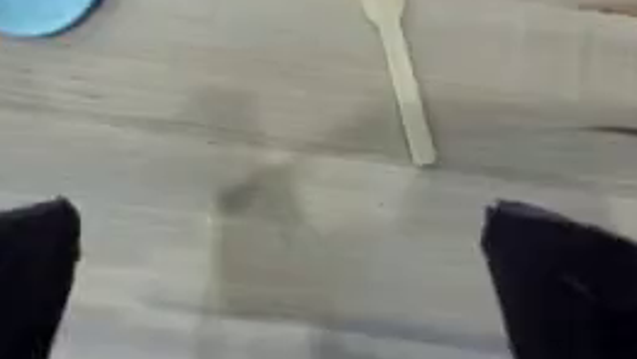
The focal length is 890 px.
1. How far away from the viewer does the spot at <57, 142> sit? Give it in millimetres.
Somewhere near 455 millimetres.
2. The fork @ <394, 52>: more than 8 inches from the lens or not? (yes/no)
Yes
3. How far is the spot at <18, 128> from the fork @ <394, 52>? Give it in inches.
~7.8 inches
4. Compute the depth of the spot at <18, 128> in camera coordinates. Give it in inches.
The camera is 17.9 inches from the spot at <18, 128>.
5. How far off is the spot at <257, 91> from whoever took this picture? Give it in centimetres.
45.9 centimetres from the camera.
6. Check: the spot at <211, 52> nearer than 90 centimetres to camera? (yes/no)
Yes
